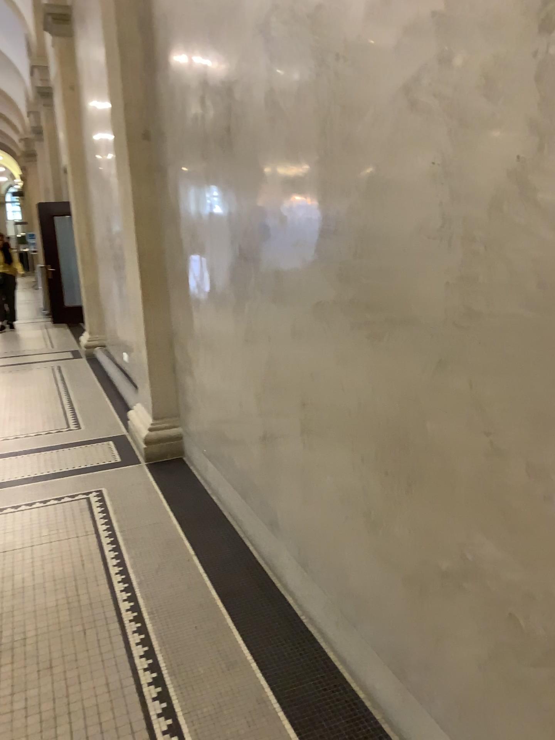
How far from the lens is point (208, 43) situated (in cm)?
271

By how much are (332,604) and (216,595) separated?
0.64m

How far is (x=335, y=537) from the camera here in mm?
2117

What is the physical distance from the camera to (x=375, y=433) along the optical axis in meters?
1.77

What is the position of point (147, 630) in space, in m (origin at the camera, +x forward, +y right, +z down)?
(2.43, -0.52, 1.04)

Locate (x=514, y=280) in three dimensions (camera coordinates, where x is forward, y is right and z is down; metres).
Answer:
(1.19, 0.46, -0.17)

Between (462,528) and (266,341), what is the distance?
1264 mm

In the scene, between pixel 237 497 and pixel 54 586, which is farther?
pixel 237 497

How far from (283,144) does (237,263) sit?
0.71m

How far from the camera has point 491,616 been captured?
1.38 m

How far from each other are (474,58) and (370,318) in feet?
2.31

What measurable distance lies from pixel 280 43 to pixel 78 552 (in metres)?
2.46

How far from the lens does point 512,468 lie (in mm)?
1263

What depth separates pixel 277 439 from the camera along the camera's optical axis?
8.23 feet

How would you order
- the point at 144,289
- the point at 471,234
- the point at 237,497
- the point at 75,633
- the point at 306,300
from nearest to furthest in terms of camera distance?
1. the point at 471,234
2. the point at 306,300
3. the point at 75,633
4. the point at 237,497
5. the point at 144,289

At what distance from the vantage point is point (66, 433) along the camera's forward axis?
479cm

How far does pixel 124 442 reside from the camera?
463 cm

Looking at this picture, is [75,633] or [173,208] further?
[173,208]

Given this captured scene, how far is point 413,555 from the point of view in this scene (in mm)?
1662

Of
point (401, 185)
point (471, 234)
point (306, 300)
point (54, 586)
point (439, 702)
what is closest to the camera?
point (471, 234)

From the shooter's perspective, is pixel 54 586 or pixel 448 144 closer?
pixel 448 144

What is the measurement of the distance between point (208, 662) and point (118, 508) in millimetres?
1490

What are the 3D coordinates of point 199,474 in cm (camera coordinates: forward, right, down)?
(399, -51, 69)
